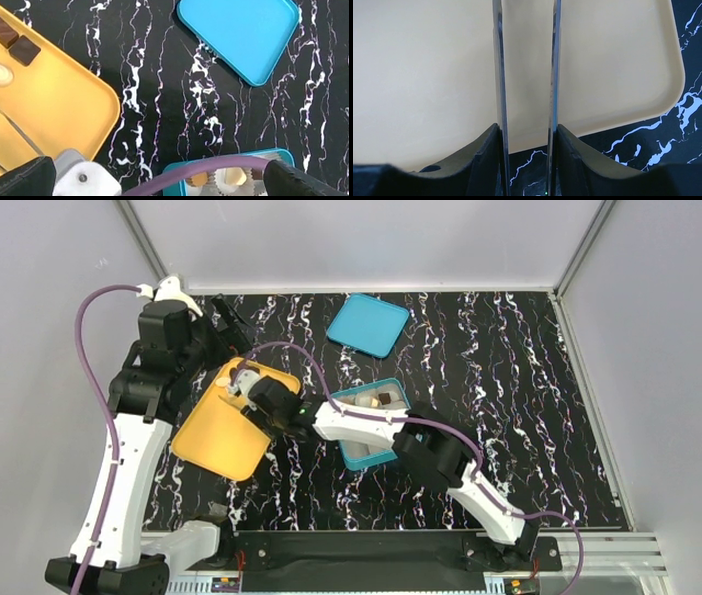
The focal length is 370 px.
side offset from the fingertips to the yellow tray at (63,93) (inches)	4.8 left
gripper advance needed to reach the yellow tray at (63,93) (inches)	9.3
